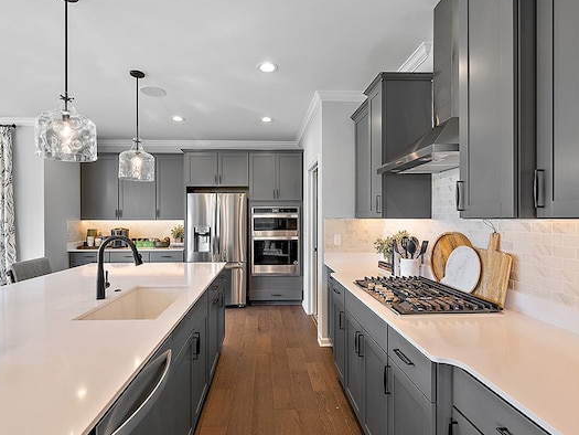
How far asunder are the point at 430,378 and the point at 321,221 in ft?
8.17

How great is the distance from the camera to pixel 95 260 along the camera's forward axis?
5.38 metres

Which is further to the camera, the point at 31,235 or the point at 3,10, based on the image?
the point at 31,235

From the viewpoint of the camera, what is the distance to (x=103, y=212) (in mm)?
5708

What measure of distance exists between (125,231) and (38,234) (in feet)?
4.78

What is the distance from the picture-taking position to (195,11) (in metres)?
2.19

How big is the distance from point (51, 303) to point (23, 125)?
12.4ft

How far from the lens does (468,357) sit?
121 cm

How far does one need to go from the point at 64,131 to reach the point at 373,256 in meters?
2.85

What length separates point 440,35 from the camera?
6.92ft

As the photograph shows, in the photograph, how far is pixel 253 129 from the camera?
16.5ft

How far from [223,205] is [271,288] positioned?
4.79 feet

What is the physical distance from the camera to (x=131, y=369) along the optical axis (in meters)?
1.04

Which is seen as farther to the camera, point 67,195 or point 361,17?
point 67,195

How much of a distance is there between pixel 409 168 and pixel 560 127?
130 centimetres

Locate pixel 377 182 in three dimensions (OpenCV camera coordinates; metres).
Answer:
(0.69, -0.27, 2.91)

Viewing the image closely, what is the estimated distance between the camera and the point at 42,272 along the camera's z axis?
324 centimetres

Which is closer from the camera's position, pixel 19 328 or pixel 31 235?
pixel 19 328

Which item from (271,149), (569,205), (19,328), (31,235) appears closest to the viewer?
(569,205)

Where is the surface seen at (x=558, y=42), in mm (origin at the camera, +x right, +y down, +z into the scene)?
(833, -542, 1170)

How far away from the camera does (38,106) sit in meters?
3.98

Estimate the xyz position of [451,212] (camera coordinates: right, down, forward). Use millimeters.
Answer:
(1094, -33, 2512)

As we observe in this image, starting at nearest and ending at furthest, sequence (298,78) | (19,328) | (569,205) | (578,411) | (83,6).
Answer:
(578,411) → (569,205) → (19,328) → (83,6) → (298,78)
